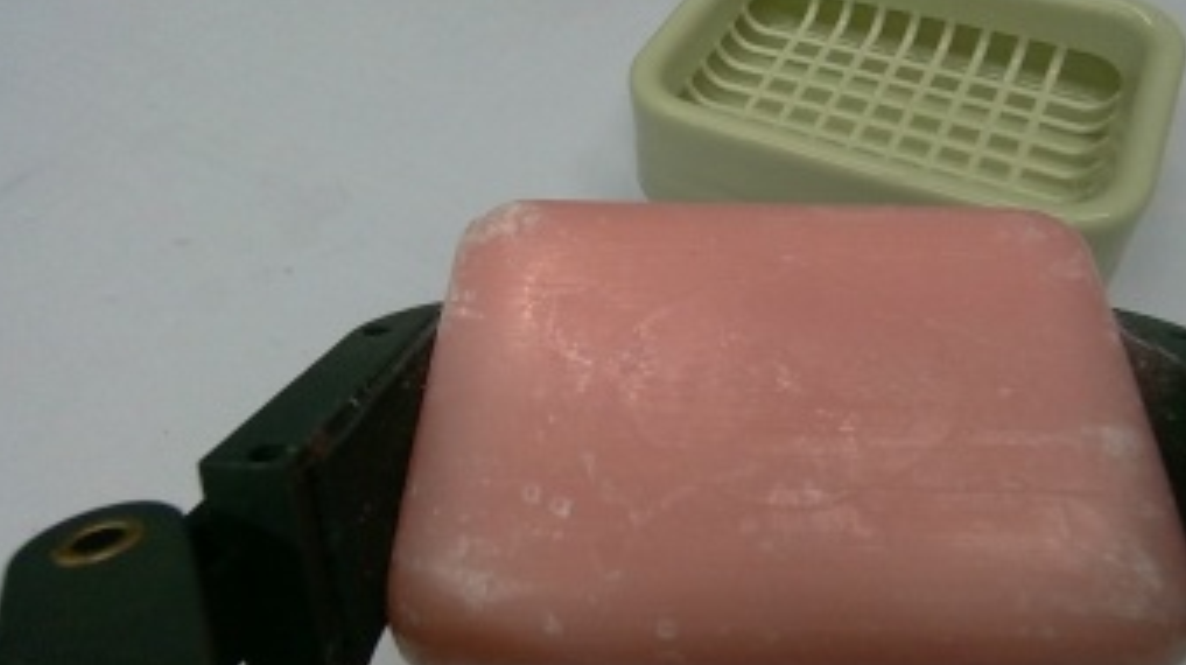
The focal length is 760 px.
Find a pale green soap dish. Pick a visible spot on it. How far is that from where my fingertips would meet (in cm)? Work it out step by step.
Where the fingertips would meet: at (762, 362), depth ≈ 11.2 cm
Pale green soap dish: at (914, 75), depth ≈ 20.8 cm
Forward = object depth − fingertip depth = 20.8 − 11.2 = 9.6 cm
Right of the fingertips ≈ 5.0 cm
Down from the fingertips ≈ -7.3 cm
Straight-line distance = √(forward² + right² + down²) = √(9.6² + 5.0² + (-7.3)²) = 13.1 cm
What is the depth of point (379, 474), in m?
0.07
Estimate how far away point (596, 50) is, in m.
0.24
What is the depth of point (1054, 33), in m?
0.20
